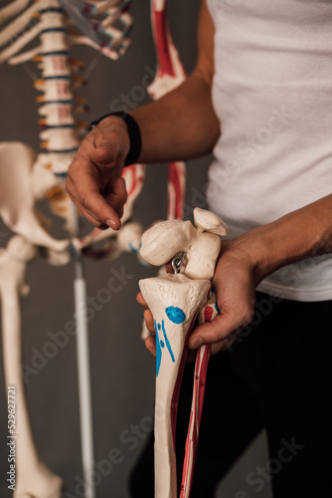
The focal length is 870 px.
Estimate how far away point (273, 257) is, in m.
0.915
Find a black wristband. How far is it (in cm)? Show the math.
Pixel: (131, 133)
Edge pixels: (110, 113), (139, 155)
Span in the image = √((139 − 110)² + (155 − 113)²) = 51 px
True span ≈ 6.5 cm
Distance = focal length × true span ÷ span in the image = 870 × 6.5 ÷ 51 = 110.9 cm
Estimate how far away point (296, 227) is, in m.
0.916
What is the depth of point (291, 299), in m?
0.998
